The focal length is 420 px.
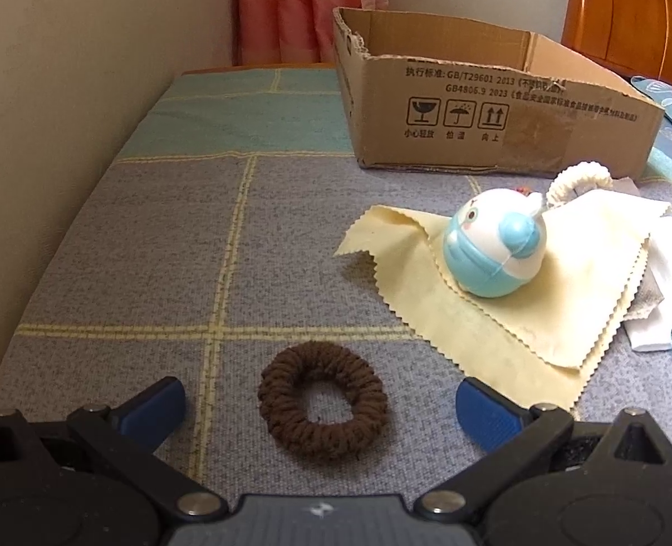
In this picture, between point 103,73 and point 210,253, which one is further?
point 103,73

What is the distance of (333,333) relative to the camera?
17.1 centimetres

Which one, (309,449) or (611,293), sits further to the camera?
(611,293)

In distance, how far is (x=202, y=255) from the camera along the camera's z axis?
0.204 meters

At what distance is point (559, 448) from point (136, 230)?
0.735 ft

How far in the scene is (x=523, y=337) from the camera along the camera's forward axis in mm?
168

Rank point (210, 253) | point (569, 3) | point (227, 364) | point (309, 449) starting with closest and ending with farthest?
point (309, 449)
point (227, 364)
point (210, 253)
point (569, 3)

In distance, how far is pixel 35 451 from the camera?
0.063m

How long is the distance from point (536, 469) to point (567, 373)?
0.101m

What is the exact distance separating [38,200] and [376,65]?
21.4 centimetres

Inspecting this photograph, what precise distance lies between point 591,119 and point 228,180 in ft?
0.834

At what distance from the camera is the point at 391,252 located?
0.598 feet

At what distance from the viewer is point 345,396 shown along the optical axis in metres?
0.143

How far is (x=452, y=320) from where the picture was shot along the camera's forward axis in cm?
17.6

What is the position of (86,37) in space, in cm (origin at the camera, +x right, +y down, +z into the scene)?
(-18.1, -17.5, 22.8)

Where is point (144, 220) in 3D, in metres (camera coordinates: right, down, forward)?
(-0.111, -0.031, 0.223)

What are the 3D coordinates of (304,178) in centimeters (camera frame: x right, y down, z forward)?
(-1.9, -5.9, 25.5)

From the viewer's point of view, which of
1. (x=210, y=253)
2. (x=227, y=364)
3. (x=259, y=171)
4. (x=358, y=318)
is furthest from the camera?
(x=259, y=171)

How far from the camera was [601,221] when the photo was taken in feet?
0.584

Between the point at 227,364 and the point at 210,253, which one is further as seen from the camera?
the point at 210,253

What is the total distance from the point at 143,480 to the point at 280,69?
0.443m

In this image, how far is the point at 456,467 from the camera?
13.0cm

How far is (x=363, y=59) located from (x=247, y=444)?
20.0cm
